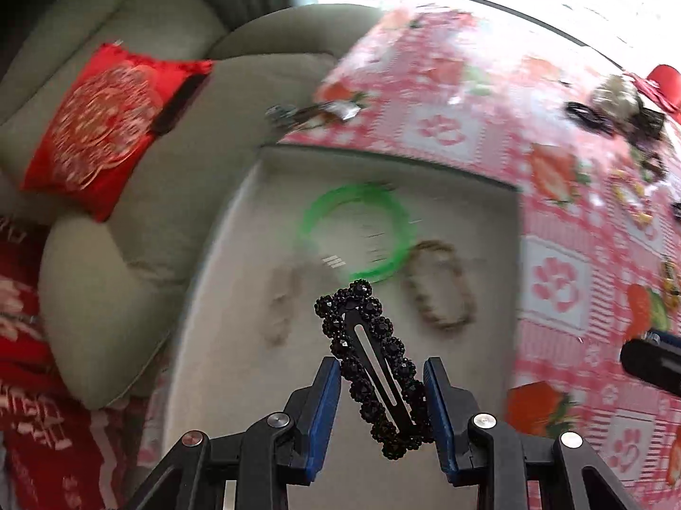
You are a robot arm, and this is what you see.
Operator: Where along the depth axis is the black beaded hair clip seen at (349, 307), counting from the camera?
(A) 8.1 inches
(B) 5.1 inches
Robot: (B) 5.1 inches
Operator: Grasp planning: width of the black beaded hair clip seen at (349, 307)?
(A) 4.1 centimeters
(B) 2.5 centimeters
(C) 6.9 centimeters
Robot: (B) 2.5 centimeters
